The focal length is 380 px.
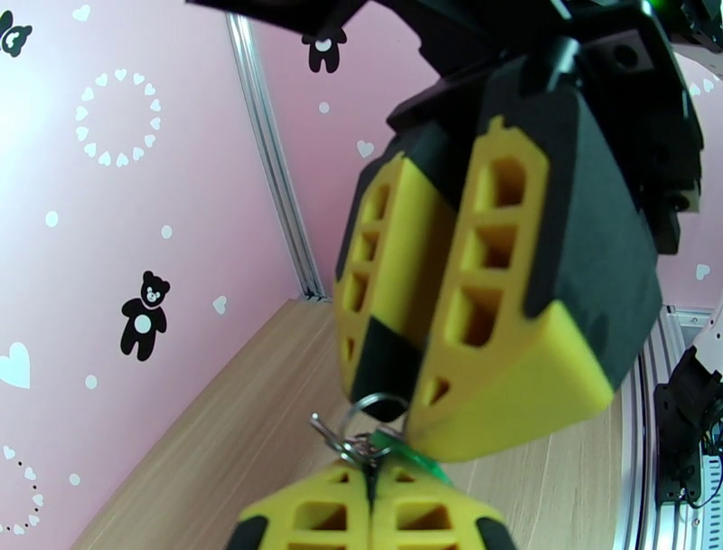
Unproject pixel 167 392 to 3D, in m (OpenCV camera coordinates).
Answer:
(-0.362, 0.192, 0.582)

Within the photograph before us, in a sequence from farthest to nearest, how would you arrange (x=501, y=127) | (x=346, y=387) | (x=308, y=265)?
(x=308, y=265) > (x=346, y=387) > (x=501, y=127)

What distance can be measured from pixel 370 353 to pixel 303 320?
710 millimetres

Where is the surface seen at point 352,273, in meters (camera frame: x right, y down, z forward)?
(-0.005, -0.003, 0.102)

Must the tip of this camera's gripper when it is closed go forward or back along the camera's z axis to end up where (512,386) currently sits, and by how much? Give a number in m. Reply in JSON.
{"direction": "back", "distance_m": 0.038}

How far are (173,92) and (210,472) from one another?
2.131ft

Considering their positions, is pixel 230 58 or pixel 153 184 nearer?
pixel 153 184

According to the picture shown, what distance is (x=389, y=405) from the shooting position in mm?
88

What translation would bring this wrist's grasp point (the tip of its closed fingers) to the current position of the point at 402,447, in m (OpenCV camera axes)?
(0.005, -0.009, -0.004)

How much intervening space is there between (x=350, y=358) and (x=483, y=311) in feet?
0.129

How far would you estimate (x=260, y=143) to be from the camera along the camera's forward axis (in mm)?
753

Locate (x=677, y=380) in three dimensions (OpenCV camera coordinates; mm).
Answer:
(360, 113, 314)

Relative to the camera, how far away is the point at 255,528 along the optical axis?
56mm

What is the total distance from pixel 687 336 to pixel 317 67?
859 mm

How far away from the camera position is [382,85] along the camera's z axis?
0.605 m

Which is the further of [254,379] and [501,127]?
[254,379]

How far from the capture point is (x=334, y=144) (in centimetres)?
71.1

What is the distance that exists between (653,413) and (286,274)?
0.789 metres

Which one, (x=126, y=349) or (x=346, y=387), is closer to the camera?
(x=346, y=387)

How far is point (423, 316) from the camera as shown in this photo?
0.306ft

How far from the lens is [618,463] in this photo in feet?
1.139

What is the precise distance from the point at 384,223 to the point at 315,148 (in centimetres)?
69.7

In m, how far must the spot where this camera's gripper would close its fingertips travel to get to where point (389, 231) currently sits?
0.061

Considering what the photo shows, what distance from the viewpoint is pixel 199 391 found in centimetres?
64.7

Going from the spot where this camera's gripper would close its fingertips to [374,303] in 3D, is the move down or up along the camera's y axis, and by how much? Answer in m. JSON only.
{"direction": "up", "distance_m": 0.044}

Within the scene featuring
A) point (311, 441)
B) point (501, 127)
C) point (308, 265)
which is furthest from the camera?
point (308, 265)

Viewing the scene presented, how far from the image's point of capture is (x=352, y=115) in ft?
2.166
